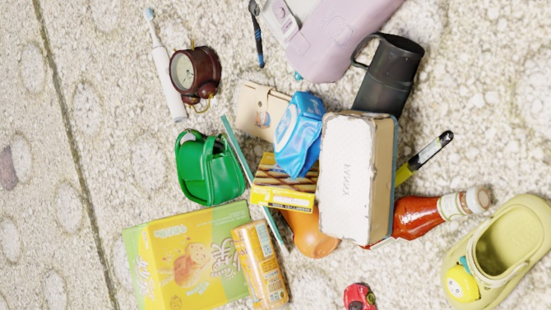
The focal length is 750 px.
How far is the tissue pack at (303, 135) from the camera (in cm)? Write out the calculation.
Edges: (305, 91), (291, 178)
Physical span ≈ 12.5 cm
Apparent span = √((305 - 291)² + (178 - 91)²) = 88 px
Depth = focal length · physical span / apparent span = 750 · 12.5 / 88 = 106.5 cm
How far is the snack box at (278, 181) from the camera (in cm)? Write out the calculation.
Edges: (254, 175), (316, 186)
Physical span ≈ 9.0 cm
Apparent span = √((316 - 254)² + (186 - 175)²) = 63 px
Depth = focal length · physical span / apparent span = 750 · 9.0 / 63 = 107.1 cm
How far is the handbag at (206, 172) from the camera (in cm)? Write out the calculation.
Edges: (212, 135), (212, 206)
Physical span ≈ 11.5 cm
Apparent span = 206 - 135 = 71 px
Depth = focal length · physical span / apparent span = 750 · 11.5 / 71 = 121.5 cm
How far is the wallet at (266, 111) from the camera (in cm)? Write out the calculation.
Edges: (268, 86), (248, 135)
Physical span ≈ 8.4 cm
Apparent span = √((268 - 248)² + (135 - 86)²) = 53 px
Depth = focal length · physical span / apparent span = 750 · 8.4 / 53 = 118.9 cm
